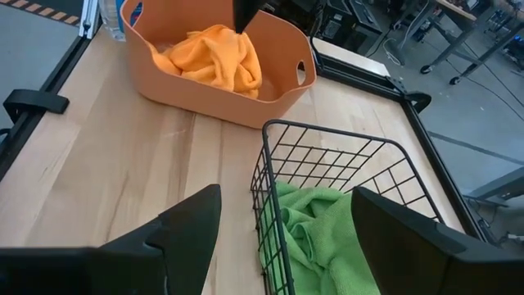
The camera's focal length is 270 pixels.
Q: How much space is there between your fingertips and the orange bin at pixel <214, 98>? [meters] Use a full sentence.
A: From the fingertips, the distance to the orange bin at pixel <214, 98> comes to 0.302 m.
